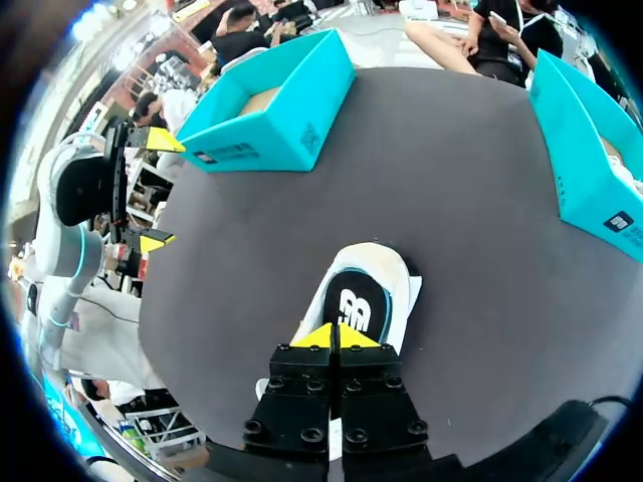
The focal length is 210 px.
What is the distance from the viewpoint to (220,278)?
1.160ft

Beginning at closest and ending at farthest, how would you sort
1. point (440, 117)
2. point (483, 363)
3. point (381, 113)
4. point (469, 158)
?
point (483, 363)
point (469, 158)
point (440, 117)
point (381, 113)

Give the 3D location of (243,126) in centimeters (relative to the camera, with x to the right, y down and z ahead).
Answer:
(-12.9, -16.9, 24.0)

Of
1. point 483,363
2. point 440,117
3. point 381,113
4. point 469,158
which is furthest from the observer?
point 381,113

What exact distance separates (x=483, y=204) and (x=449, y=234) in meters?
0.069

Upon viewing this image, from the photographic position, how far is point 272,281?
0.310m

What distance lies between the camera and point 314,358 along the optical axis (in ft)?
0.248

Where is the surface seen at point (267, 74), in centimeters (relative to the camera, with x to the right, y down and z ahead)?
(-18.6, -46.8, 41.0)

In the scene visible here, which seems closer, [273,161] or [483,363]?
[483,363]

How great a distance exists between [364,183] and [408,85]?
259 millimetres

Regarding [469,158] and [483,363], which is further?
[469,158]

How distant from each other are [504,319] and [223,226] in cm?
49.4

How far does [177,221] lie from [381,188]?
556 millimetres

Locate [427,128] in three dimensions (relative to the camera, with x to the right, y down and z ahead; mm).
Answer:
(149, -194, 282)

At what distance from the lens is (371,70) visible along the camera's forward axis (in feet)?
1.203

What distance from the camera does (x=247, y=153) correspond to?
12.59 inches

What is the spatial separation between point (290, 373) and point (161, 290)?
24.32 inches

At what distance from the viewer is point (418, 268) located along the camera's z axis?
0.796 ft

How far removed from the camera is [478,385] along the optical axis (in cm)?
17.5

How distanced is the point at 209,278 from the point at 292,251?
20.5 cm

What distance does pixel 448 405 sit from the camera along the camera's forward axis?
0.181 m

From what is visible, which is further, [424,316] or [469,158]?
[469,158]

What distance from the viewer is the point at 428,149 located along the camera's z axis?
274mm
